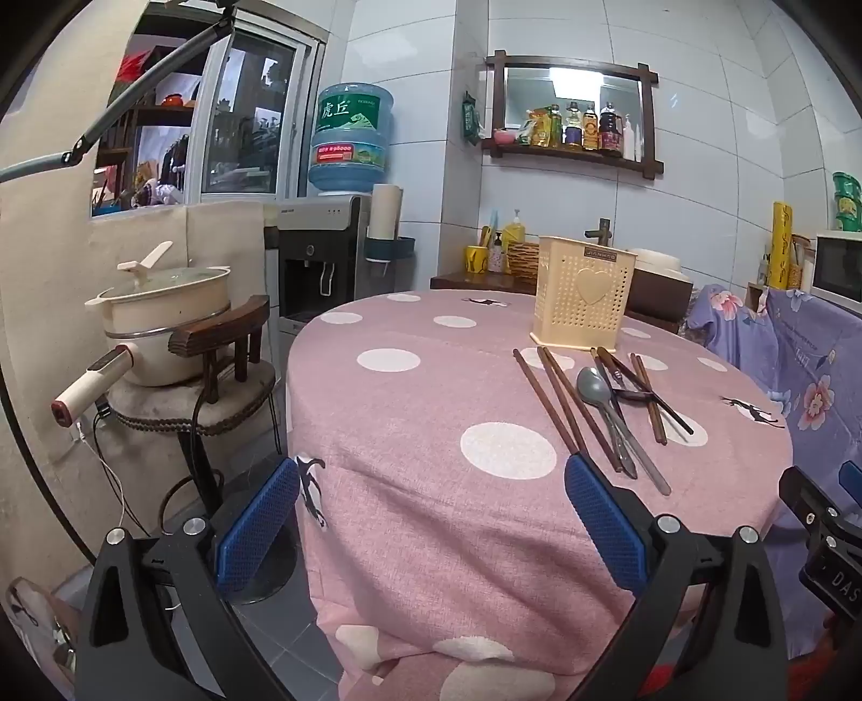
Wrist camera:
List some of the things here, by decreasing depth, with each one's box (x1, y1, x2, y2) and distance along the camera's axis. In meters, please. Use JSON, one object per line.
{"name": "yellow cup", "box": [464, 245, 489, 273], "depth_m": 1.241}
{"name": "wicker basket", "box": [508, 242, 539, 280], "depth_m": 0.980}
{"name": "black water dispenser", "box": [276, 194, 414, 334], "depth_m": 0.930}
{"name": "blue water jug", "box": [308, 83, 393, 193], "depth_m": 0.830}
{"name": "wooden chair", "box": [108, 295, 281, 517], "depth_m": 0.510}
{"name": "wicker basket", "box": [531, 237, 636, 351], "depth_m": 0.417}
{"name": "wooden chopstick", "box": [630, 353, 668, 445], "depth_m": 0.393}
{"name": "metal spoon", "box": [576, 367, 671, 496], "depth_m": 0.300}

